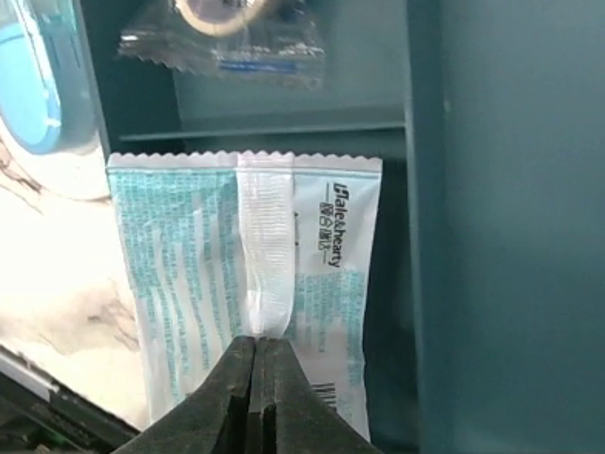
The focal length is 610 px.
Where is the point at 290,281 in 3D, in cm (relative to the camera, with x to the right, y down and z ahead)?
(-0.3, 1.3, 13.7)

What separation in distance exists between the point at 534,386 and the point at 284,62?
98 mm

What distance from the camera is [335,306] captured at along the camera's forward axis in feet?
0.46

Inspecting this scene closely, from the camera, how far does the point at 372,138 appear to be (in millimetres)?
146

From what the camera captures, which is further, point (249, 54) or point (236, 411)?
point (249, 54)

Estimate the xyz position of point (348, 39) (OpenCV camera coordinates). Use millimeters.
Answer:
(10, -42, 141)

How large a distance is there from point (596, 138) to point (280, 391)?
0.270ft

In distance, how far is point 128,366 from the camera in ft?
0.71

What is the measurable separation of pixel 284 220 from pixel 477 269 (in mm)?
49

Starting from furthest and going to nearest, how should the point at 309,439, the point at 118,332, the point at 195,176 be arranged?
1. the point at 118,332
2. the point at 195,176
3. the point at 309,439

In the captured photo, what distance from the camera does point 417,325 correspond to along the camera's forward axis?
143mm

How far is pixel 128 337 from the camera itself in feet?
0.69

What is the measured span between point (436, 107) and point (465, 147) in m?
0.01

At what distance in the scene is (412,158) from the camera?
0.13m

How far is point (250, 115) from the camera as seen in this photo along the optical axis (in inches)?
6.18

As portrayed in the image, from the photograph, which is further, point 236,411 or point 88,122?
point 88,122

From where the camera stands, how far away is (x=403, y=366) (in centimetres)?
15.9

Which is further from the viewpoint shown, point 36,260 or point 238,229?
point 36,260

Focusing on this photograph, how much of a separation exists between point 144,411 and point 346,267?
0.12 meters

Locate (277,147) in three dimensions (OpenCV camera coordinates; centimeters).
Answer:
(-0.7, -2.0, 15.7)

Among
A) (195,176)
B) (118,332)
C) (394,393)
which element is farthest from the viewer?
(118,332)

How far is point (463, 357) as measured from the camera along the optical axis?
152 millimetres

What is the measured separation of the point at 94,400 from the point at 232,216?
137 mm
